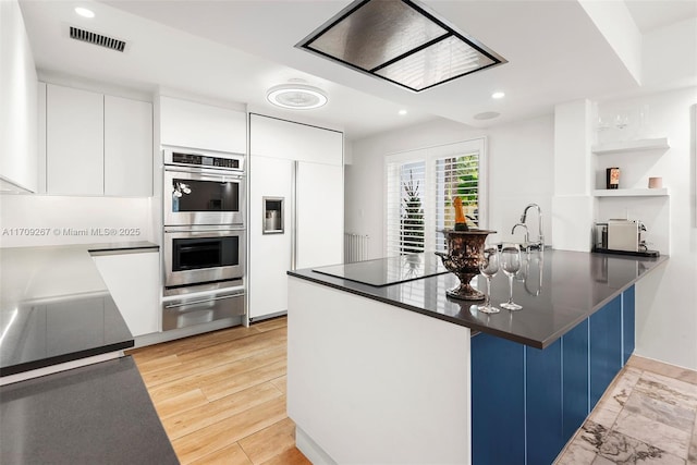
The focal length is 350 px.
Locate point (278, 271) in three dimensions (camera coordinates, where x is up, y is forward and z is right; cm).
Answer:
(-44, 391, -79)

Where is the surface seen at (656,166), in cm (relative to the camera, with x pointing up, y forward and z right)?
(52, 273, 241)

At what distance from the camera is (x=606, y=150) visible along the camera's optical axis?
283 centimetres

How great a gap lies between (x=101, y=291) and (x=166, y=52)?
1935mm

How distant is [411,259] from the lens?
2408 mm

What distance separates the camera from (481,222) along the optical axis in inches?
152

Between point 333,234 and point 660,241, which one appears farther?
point 333,234

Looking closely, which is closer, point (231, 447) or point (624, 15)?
point (231, 447)

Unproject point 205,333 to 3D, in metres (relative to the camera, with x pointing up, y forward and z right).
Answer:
(-1.03, 3.55, -1.46)

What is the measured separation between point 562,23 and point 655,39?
1.51 meters

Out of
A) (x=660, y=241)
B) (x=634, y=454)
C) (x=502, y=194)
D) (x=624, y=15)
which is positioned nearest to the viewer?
(x=634, y=454)

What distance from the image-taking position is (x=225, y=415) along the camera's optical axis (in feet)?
7.00

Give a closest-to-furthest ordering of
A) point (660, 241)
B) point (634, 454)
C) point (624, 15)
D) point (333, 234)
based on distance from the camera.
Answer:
point (634, 454), point (624, 15), point (660, 241), point (333, 234)

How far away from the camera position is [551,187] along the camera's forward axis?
3295 millimetres

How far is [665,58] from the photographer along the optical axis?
2.47 meters

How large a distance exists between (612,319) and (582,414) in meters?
0.77

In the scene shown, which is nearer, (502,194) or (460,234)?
(460,234)

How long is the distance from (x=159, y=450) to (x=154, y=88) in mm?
3464

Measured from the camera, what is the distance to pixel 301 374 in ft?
5.93

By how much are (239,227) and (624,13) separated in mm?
3481

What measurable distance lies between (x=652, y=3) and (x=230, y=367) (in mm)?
3895

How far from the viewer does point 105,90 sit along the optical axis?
313cm

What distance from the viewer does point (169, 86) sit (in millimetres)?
3127
